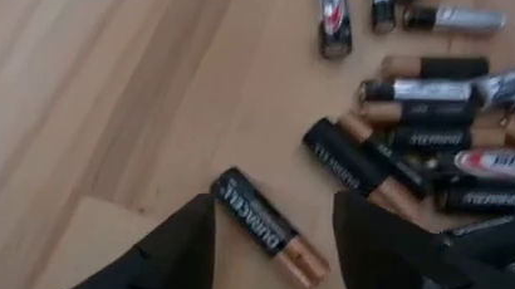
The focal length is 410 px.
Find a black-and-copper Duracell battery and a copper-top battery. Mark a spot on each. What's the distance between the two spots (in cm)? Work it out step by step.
Black-and-copper Duracell battery: at (260, 219), depth: about 13.8 cm
Copper-top battery: at (452, 68), depth: about 16.8 cm
Offset in the image plane: about 10.0 cm
Depth offset = 16.8 - 13.8 = 3.0 cm
Straight-line distance = sqrt(offset in the image plane^2 + depth offset^2) = sqrt(10.0^2 + 3.0^2) = 10.4 cm
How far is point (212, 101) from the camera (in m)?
0.170
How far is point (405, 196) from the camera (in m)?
0.142
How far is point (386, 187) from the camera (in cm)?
14.3
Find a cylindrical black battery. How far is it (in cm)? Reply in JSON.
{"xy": [498, 239], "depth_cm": 13.7}
